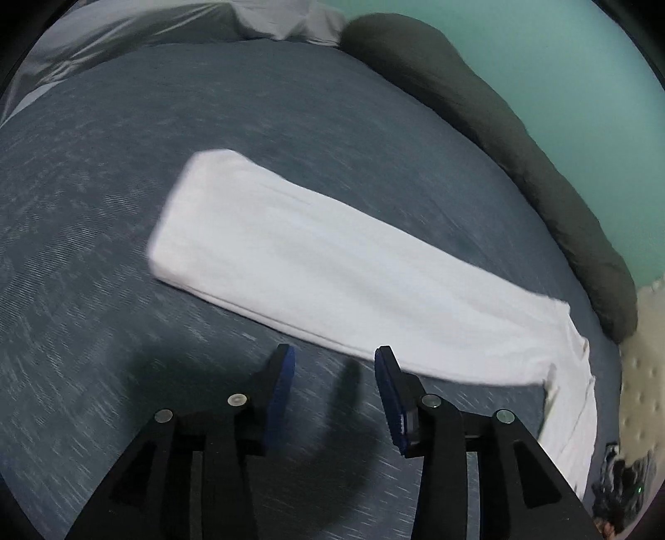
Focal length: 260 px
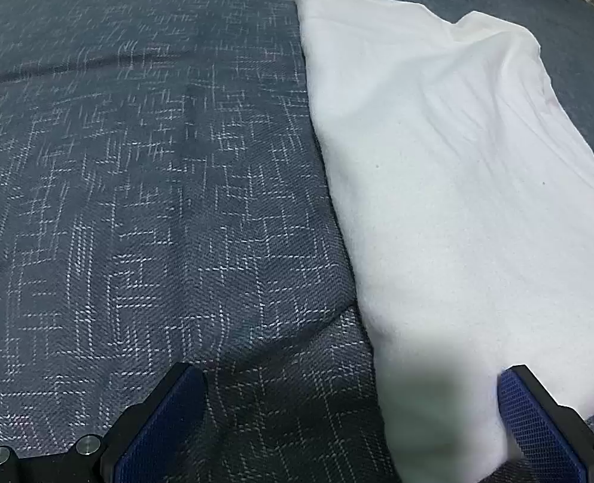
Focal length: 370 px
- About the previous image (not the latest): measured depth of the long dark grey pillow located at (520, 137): 60.9cm.
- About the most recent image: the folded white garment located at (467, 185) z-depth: 14.5cm.
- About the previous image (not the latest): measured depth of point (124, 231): 11.0cm.
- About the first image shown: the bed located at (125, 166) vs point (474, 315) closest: The bed located at (125, 166).
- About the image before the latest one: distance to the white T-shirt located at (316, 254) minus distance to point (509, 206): -32.6cm.
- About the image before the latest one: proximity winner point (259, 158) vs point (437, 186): Point (259, 158).
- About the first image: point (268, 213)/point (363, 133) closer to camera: Point (268, 213).
